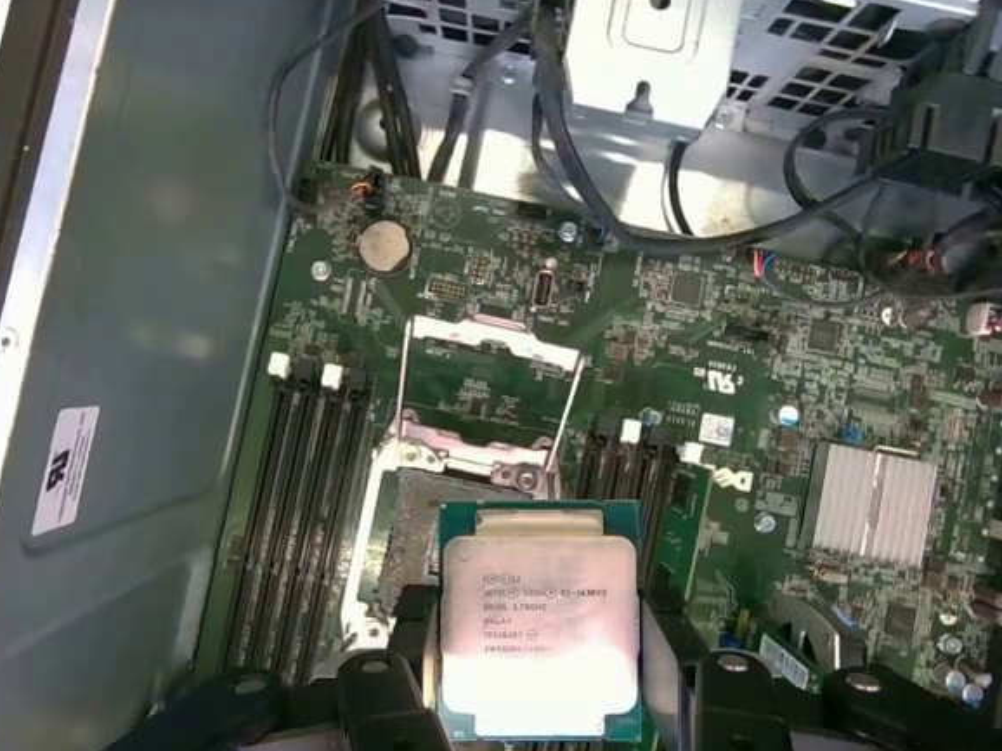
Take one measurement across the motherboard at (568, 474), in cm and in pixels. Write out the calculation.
Real span: about 30.3 cm
Opposite edges: (247, 413), (986, 554)
Apparent span = sqrt((986 - 247)^2 + (554 - 413)^2) = 752 px
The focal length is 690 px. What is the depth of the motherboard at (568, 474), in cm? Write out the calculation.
Distance = focal length * real span / apparent span = 690 * 30.3 / 752 = 27.8 cm
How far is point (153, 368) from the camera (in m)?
0.197
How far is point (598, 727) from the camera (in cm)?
15.0
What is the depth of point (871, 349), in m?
0.279
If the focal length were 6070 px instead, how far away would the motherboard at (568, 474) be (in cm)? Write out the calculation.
Distance = focal length * real span / apparent span = 6070 * 30.3 / 752 = 244.6 cm
